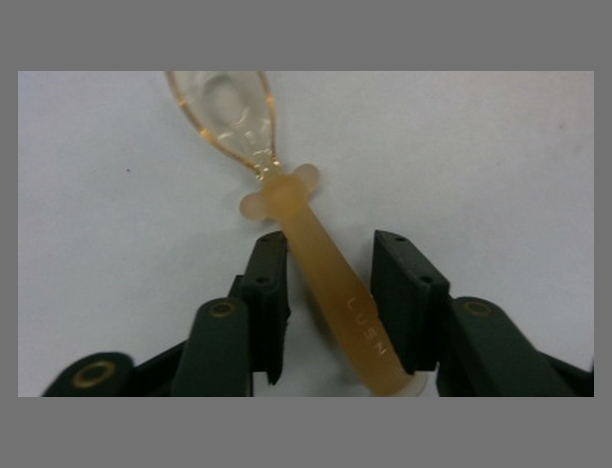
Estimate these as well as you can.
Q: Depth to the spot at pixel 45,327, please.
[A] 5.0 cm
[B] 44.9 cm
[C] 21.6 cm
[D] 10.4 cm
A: D
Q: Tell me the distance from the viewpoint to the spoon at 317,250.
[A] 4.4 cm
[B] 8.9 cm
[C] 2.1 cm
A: B
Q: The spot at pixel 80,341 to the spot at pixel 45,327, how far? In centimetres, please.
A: 1.2 cm
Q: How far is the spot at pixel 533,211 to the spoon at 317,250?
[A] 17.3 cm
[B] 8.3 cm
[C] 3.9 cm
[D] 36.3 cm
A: B
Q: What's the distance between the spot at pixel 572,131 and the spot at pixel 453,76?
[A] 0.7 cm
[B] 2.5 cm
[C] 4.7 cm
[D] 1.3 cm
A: C
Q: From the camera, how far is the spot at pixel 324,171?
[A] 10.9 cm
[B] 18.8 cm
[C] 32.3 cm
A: A
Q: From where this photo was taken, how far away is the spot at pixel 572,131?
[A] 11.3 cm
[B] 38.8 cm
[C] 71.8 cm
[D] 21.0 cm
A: A
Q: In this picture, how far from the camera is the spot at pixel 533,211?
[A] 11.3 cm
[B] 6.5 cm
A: A
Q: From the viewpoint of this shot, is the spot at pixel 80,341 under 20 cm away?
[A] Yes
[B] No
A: A
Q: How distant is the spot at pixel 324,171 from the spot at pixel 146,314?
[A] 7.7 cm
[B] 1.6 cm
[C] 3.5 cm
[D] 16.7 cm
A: A
